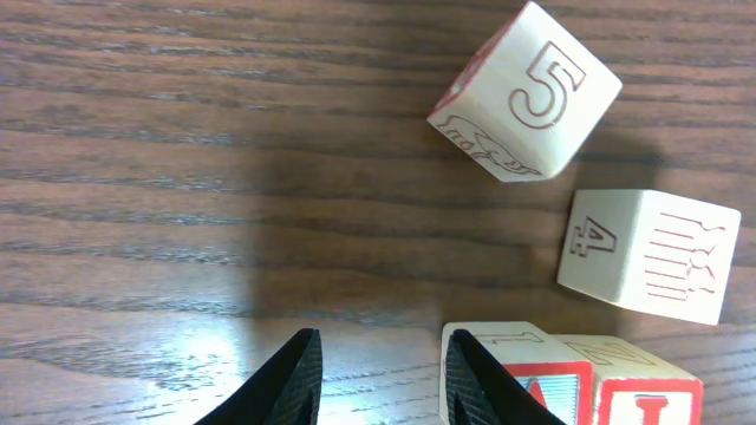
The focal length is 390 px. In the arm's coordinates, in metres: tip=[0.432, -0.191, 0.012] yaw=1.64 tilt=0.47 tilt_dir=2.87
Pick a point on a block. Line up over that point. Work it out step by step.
Block: pixel (650, 240)
Where the gripper would land: (367, 324)
Error right in the image ≈ 0.065 m
Error up in the image ≈ 0.028 m
Image right, in the arm's axes = (cos(yaw), sin(yaw)) = (cos(1.64), sin(1.64)) = (-0.069, 0.998)
Image up, in the arm's axes = (-sin(yaw), cos(yaw)) = (-0.998, -0.069)
Move = error right × image right + error up × image up = 0.065 × (-0.069, 0.998) + 0.028 × (-0.998, -0.069) = (-0.032, 0.063) m
New position = tip + move = (0.432, -0.191) + (-0.032, 0.063) = (0.400, -0.128) m
Length of the move = √((-0.032)² + 0.063²) = 0.071 m
Lined up before the move (within 0.02 m)? 0.071 ≥ 0.02, so no
